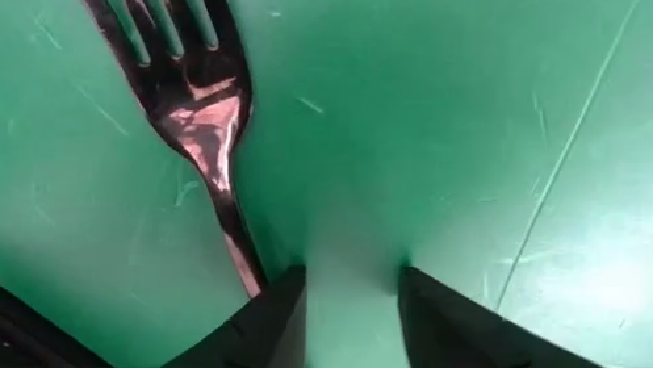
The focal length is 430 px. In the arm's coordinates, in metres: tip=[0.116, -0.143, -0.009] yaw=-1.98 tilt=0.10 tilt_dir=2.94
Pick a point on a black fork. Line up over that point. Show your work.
Black fork: at (192, 96)
Where the gripper would land: (350, 281)
Gap right in the image ≈ -0.035 m
Gap up in the image ≈ 0.048 m
Image right, in the arm's axes = (cos(yaw), sin(yaw)) = (cos(-1.98), sin(-1.98)) = (-0.398, -0.917)
Image up, in the arm's axes = (-sin(yaw), cos(yaw)) = (0.917, -0.398)
Move = gap right × image right + gap up × image up = -0.035 × (-0.398, -0.917) + 0.048 × (0.917, -0.398) = (0.058, 0.013) m
Goal = tip + move = (0.116, -0.143) + (0.058, 0.013) = (0.174, -0.130) m
Length of the move = √(0.058² + 0.013²) = 0.059 m
Lined up already (within 0.02 m)? 0.059 ≥ 0.02, so no
